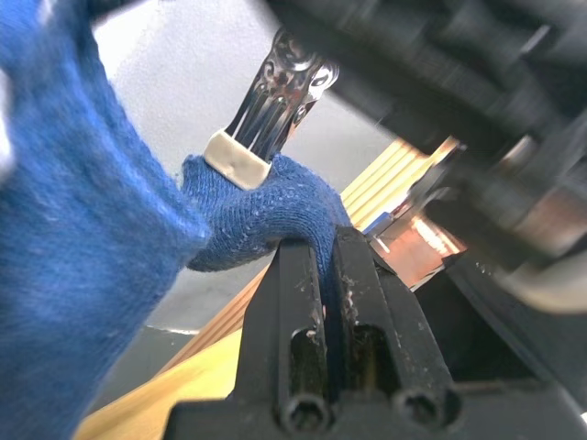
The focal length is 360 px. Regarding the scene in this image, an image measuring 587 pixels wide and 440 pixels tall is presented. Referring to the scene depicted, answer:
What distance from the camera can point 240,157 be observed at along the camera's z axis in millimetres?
113

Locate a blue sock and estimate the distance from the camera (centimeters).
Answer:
(261, 206), 8.8 centimeters

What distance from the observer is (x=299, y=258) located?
0.266ft

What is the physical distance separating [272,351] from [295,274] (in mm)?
18

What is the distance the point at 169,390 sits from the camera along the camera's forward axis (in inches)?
8.77

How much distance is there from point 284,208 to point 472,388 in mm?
54

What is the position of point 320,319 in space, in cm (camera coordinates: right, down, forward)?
(0.4, 1.8, 6.4)

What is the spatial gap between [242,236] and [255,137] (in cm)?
3.7

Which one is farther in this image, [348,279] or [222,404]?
[348,279]

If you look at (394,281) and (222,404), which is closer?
(222,404)

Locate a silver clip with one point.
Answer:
(265, 109)

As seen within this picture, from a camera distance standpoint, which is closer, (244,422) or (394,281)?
(244,422)

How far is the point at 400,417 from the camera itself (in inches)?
1.99

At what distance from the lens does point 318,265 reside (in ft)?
0.275

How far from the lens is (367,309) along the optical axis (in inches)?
2.57

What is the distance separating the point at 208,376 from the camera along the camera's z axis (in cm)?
25.6

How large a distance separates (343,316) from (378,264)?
1.7 centimetres

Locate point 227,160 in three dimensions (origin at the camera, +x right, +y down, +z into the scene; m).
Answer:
(-0.022, -0.017, 0.113)

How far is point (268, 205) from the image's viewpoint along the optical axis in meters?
0.088
